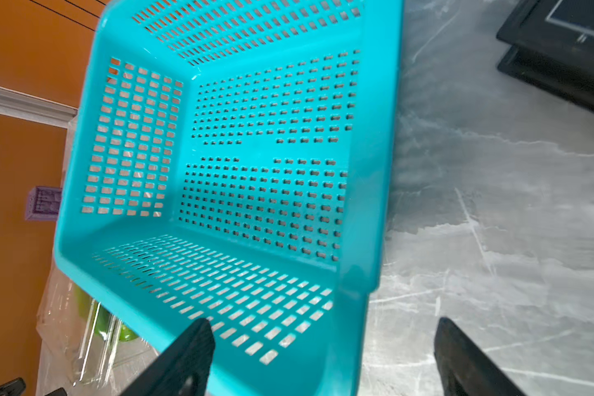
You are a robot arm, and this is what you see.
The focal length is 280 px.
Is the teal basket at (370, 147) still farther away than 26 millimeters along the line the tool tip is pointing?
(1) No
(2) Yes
2
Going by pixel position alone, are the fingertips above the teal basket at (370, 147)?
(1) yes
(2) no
2
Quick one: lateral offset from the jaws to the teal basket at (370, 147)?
Right 18 millimeters.
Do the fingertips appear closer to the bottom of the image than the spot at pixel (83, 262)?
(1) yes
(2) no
1
